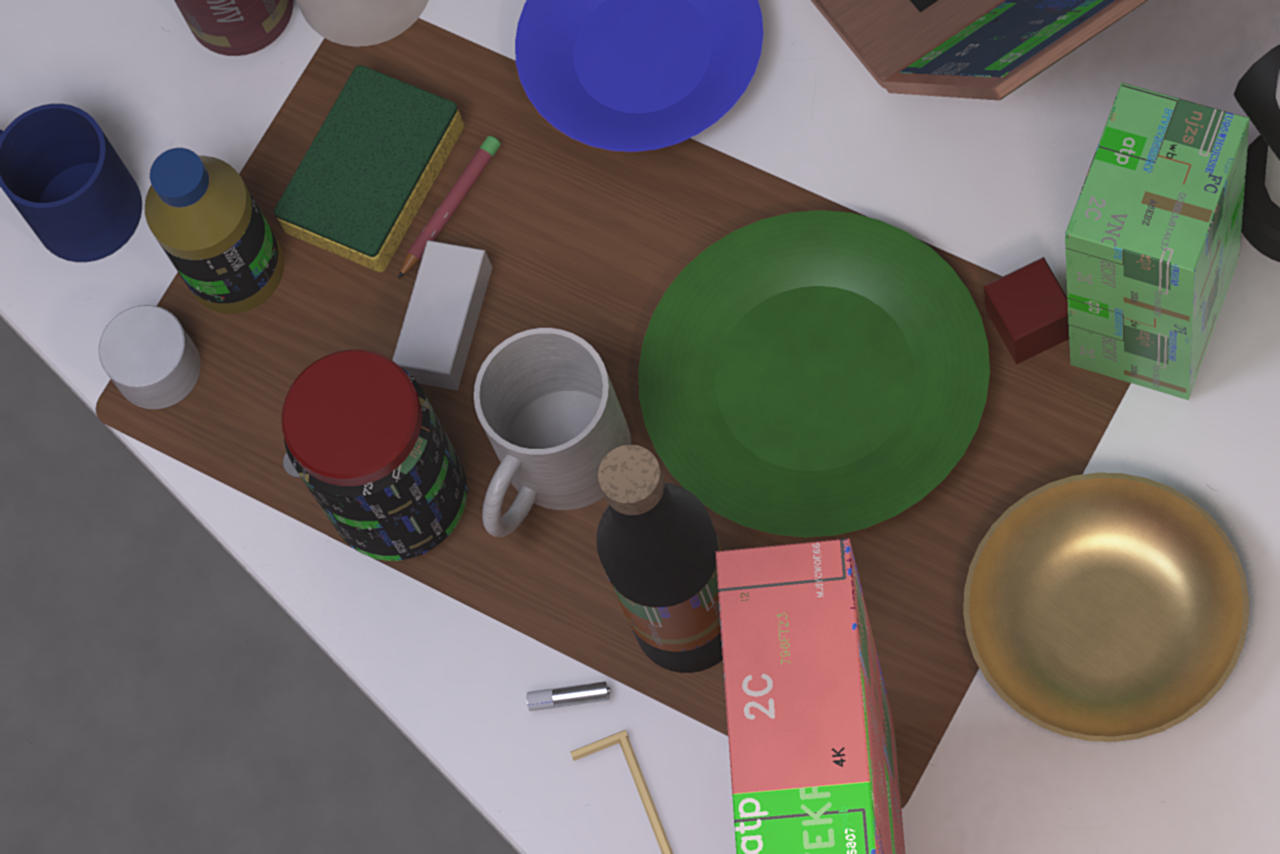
Q: Find the distance between the spot at (276, 114) and the plate at (636, 66). No need to be exact.
A: Around 22cm.
Q: How far is it from the spot at (373, 254) over to the bottle at (212, 231)? No need to be exact.
A: Around 10cm.
Q: Not the pixel distance, the real one: how far is the box at (443, 314) from the spot at (1173, 264)? No need to be exact.
A: Around 43cm.
Q: Say the depth of the box at (443, 314). No need to be exact.
A: Around 185cm.
Q: closest to cam between the spot at (778, 847) and the plate at (636, 66)?
A: The spot at (778, 847).
Q: How far is the bottle at (212, 231) from me, looking through this camera? No need to be exact.
A: Around 181cm.
